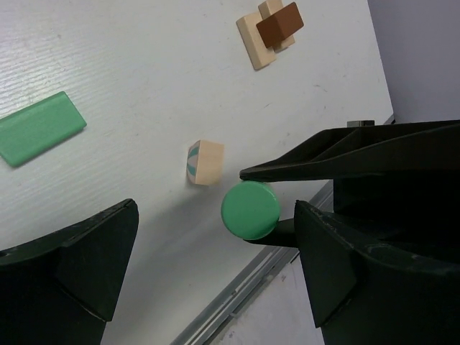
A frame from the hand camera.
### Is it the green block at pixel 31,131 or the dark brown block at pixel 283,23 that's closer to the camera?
The green block

